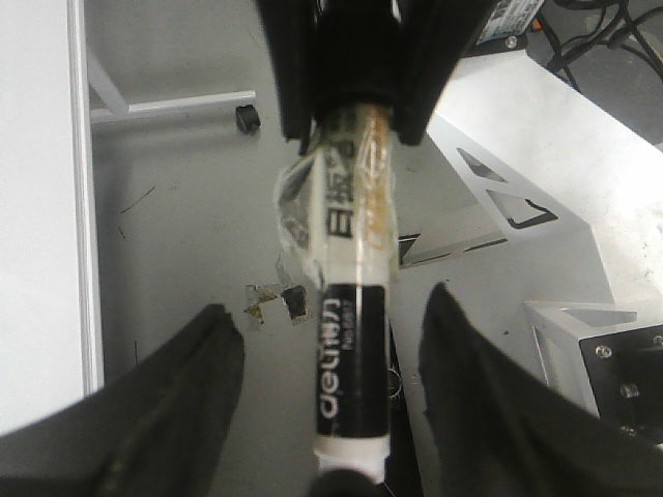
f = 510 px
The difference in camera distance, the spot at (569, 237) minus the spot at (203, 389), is thirty-nine centimetres.
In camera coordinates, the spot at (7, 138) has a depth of thirty-eight centimetres.
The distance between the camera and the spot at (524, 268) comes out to fifty-four centimetres.
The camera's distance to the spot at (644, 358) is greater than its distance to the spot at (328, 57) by twenty-two centimetres.
